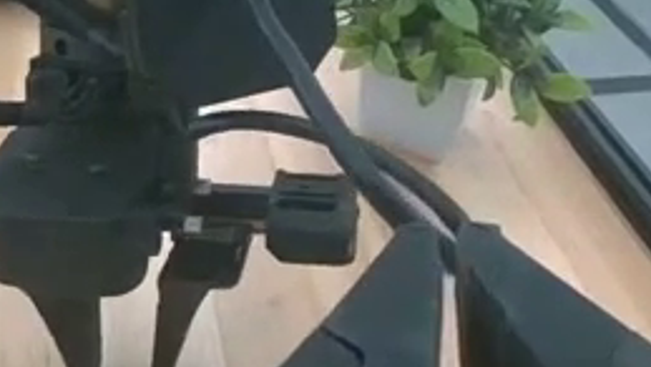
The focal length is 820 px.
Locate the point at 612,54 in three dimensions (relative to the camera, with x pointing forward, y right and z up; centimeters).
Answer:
(230.3, 83.4, 37.6)

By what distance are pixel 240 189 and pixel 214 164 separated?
15.5 cm

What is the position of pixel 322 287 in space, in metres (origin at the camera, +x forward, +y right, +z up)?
(0.407, 0.000, -0.051)

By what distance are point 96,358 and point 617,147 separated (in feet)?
1.059

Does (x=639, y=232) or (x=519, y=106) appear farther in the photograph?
(x=639, y=232)

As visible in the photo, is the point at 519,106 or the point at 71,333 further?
the point at 519,106

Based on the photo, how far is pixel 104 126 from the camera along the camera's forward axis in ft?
0.914

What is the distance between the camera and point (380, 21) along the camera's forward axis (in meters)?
0.405

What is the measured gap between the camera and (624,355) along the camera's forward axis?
0.071m

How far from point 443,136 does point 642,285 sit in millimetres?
135

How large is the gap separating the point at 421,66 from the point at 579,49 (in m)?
2.072

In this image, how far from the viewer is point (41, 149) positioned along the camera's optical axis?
0.896ft

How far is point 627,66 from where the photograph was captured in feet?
7.419

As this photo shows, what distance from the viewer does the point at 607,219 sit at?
46.3 cm

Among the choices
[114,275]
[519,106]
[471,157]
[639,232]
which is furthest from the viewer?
[471,157]

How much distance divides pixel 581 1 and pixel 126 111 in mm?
2488

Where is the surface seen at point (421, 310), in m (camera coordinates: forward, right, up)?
(0.081, 0.010, -0.012)

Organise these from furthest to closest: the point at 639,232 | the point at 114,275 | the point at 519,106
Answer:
1. the point at 639,232
2. the point at 519,106
3. the point at 114,275

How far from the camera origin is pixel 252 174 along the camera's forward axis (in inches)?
18.35

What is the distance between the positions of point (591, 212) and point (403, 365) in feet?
1.388

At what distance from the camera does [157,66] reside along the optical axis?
0.696 ft

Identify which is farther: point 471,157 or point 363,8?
point 471,157

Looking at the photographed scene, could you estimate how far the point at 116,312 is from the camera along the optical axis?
1.265 feet
